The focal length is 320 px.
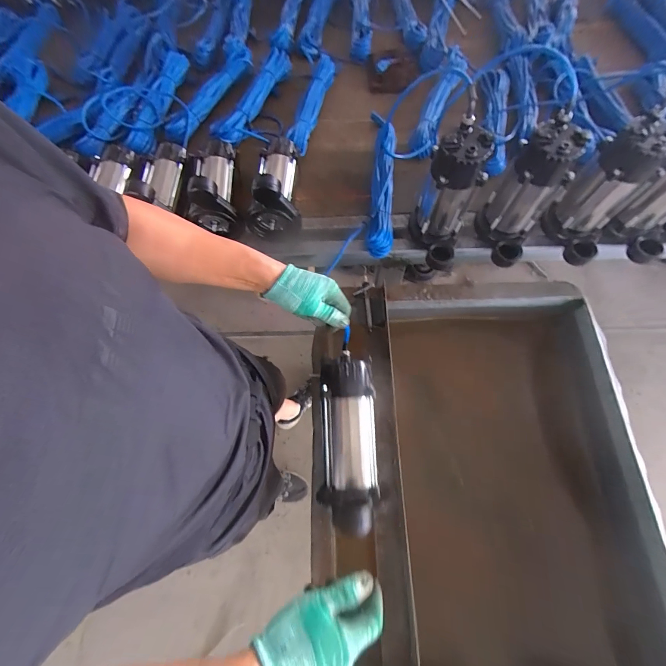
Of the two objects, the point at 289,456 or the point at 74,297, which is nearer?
the point at 74,297

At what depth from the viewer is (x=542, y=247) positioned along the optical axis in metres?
0.72

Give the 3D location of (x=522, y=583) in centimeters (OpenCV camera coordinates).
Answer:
(38.1, 50.4, 63.9)

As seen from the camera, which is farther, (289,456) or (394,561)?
(289,456)

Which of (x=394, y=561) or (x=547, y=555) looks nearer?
(x=394, y=561)

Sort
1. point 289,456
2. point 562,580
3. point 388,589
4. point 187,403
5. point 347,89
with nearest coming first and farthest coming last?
point 187,403, point 388,589, point 562,580, point 347,89, point 289,456

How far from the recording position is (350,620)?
34.6 centimetres

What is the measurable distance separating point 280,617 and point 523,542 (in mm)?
585

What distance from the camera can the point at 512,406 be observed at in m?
0.72

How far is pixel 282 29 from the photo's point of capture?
3.159 ft

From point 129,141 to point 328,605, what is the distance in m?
1.09

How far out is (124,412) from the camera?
0.729 feet

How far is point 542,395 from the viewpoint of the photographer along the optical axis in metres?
0.69

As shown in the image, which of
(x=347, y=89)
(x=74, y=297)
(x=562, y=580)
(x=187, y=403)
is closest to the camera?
(x=74, y=297)

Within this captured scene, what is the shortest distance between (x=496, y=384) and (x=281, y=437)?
909 mm

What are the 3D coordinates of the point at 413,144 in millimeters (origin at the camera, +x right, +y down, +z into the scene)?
(208, -487, 822)

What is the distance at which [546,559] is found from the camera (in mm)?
642

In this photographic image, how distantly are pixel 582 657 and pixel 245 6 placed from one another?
1.75 meters

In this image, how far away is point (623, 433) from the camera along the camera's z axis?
61.7 centimetres

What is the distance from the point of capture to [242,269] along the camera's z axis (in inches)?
17.61

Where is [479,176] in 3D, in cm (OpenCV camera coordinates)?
(25.6, -27.3, 55.4)

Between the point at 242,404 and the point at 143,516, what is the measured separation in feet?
0.60

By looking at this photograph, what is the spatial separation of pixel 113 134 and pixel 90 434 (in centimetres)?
95.9
